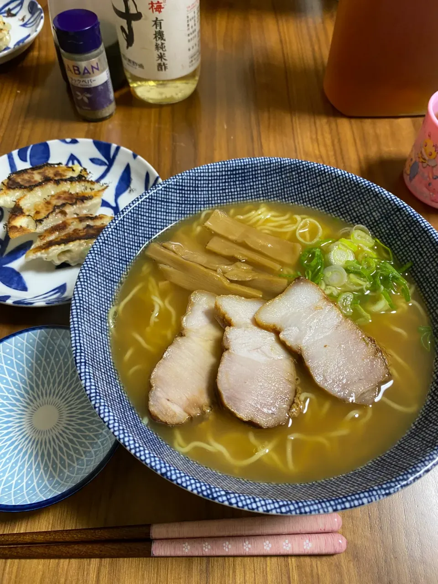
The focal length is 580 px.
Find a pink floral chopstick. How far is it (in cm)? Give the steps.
Location: (252, 545)
Edges: (153, 549), (346, 544)
Apparent span = √((346 − 153)² + (549 − 544)²) = 193 px
Physical span ≈ 9.8 cm
Depth = focal length × physical span ÷ apparent span = 580 × 9.8 ÷ 193 = 29.5 cm
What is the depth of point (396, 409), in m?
0.320
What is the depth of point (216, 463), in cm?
30.1
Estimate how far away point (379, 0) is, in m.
0.410
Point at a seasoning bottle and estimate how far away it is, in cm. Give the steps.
Location: (86, 63)
Edges: (72, 10), (100, 119)
Apparent span = √((100 − 72)² + (119 − 10)²) = 113 px
Physical span ≈ 8.4 cm
Depth = focal length × physical span ÷ apparent span = 580 × 8.4 ÷ 113 = 43.1 cm
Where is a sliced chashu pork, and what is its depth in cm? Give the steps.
Location: (326, 342)
Edges: (279, 295), (378, 392)
Apparent span = √((378 − 279)² + (392 − 295)²) = 139 px
Physical span ≈ 7.8 cm
Depth = focal length × physical span ÷ apparent span = 580 × 7.8 ÷ 139 = 32.5 cm
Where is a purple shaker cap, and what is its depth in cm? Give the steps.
Location: (77, 31)
Edges: (56, 16), (99, 46)
Apparent span = √((99 − 56)² + (46 − 16)²) = 52 px
Physical span ≈ 3.8 cm
Depth = focal length × physical span ÷ apparent span = 580 × 3.8 ÷ 52 = 42.4 cm
